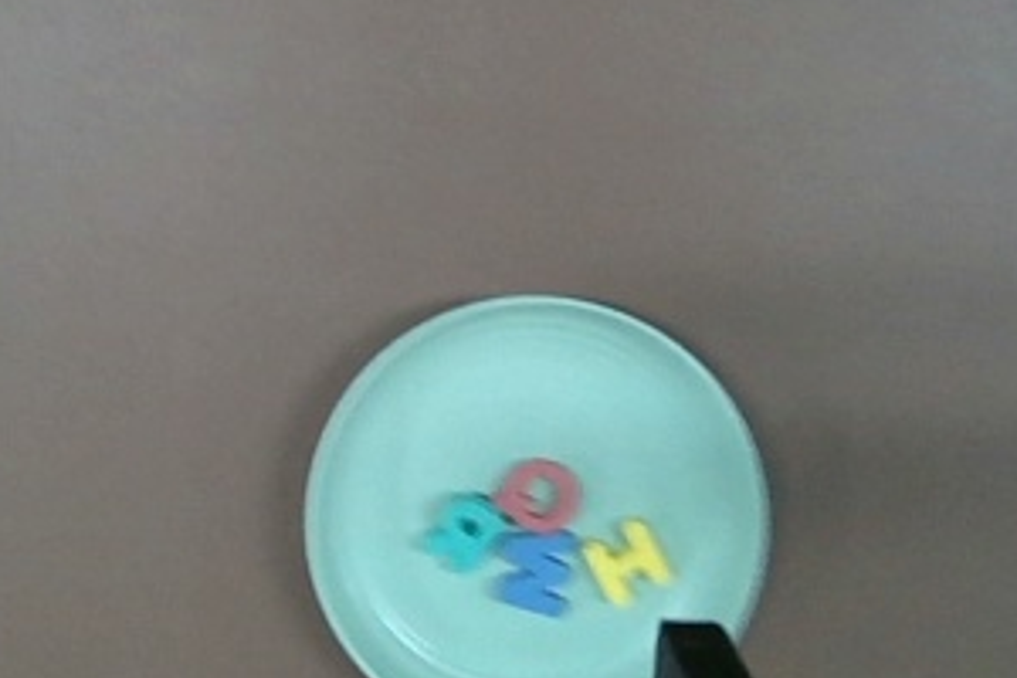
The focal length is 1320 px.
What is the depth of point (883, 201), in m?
0.591
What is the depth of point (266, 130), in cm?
59.6
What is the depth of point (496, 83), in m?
0.594
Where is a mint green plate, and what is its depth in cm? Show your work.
Position in the image: (489, 388)
Opposite edges: (366, 674), (698, 364)
Size in pixels = √((698 − 366)² + (674 − 364)²) = 454 px
Physical size ≈ 20.0 cm
Distance = focal length × physical size / size in pixels = 1320 × 20.0 / 454 = 58.1 cm
